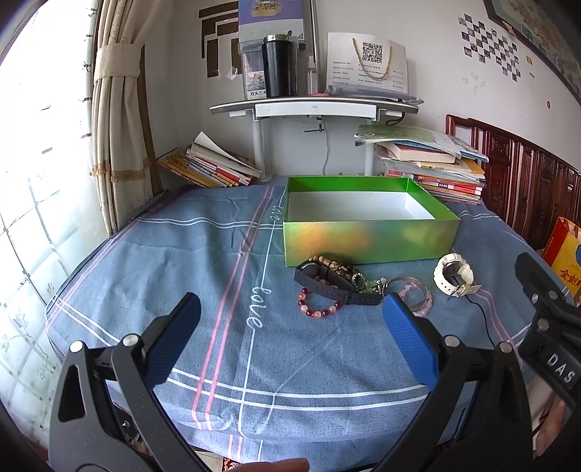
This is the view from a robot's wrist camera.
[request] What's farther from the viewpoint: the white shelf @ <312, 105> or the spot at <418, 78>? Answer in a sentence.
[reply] Measured from the camera, the farther of the white shelf @ <312, 105> and the spot at <418, 78> is the spot at <418, 78>.
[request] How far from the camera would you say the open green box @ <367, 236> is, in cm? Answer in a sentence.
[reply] The range from the camera to the open green box @ <367, 236> is 29.0 cm.
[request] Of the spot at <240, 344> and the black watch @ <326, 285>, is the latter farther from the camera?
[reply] yes
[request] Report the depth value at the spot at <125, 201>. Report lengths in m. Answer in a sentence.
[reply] The spot at <125, 201> has a depth from the camera of 0.451 m.
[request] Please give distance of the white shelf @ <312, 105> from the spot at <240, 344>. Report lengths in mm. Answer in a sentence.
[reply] distance from the white shelf @ <312, 105> to the spot at <240, 344> is roughly 417 mm
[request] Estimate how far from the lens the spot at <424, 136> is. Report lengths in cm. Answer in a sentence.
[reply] Seen from the camera, the spot at <424, 136> lies at a depth of 44.3 cm.
